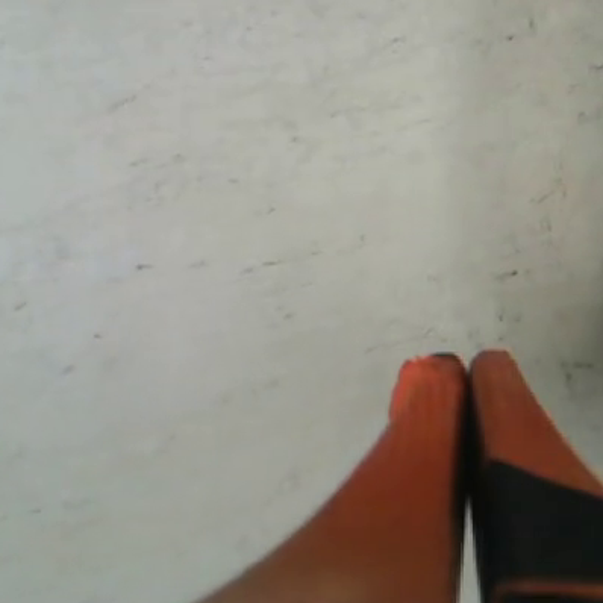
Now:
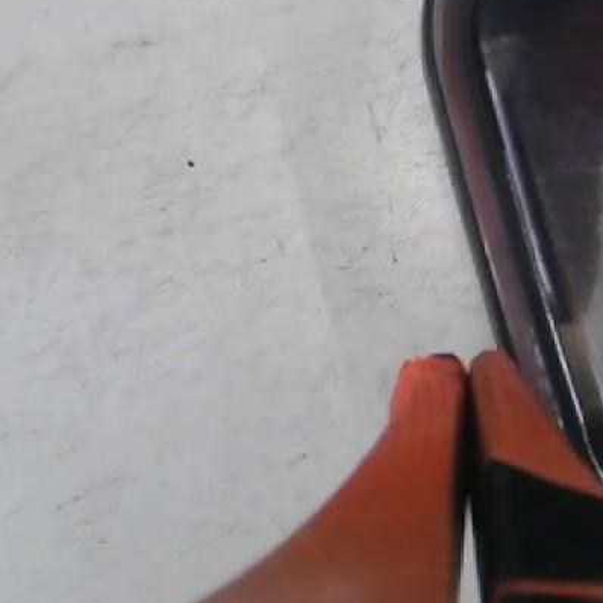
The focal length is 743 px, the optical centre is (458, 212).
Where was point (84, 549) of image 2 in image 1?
[268, 320]
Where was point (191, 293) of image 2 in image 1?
[423, 60]
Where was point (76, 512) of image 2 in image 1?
[265, 280]
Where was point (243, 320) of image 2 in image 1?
[474, 105]
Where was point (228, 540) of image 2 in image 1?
[419, 344]
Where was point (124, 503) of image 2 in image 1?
[318, 281]
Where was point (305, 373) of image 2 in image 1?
[532, 181]
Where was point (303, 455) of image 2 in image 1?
[514, 272]
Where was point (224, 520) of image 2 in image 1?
[420, 323]
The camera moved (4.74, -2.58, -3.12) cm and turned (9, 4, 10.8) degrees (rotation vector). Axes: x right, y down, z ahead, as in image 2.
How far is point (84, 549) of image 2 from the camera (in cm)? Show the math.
Match in image 1: (268, 320)
Lens distortion: small
Without the rotation = (268, 320) rotated by (-9, -4, -10.8) degrees = (240, 487)
Parallax in x = 240 - 84 = 156 px
Pixels from centre = 240 - 458 = -218 px
Depth = (focal length * move right - pixels from centre * move ahead) / parallax = (743 * 4.74 - (-218) * (-3.12)) / 156 = (3521.82 - 680.16) / 156 = 2841.66 / 156 = 18.2 cm
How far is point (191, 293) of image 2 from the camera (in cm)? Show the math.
Match in image 1: (423, 60)
Lens distortion: small
Without the rotation = (423, 60) rotated by (-9, -4, -10.8) degrees = (355, 191)
Parallax in x = 355 - 191 = 164 px
Pixels from centre = 355 - 458 = -103 px
Depth = (focal length * move right - pixels from centre * move ahead) / parallax = (743 * 4.74 - (-103) * (-3.12)) / 164 = (3521.82 - 321.36) / 164 = 3200.46 / 164 = 19.5 cm
